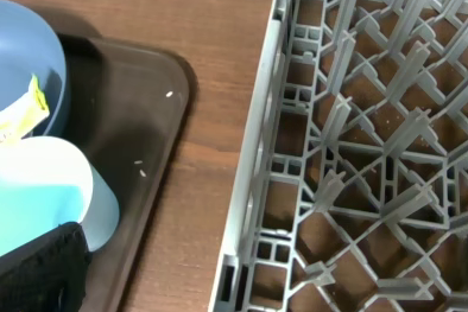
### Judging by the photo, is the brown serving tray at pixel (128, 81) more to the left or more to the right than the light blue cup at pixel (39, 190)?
Right

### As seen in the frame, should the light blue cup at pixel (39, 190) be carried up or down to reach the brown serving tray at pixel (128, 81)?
Up

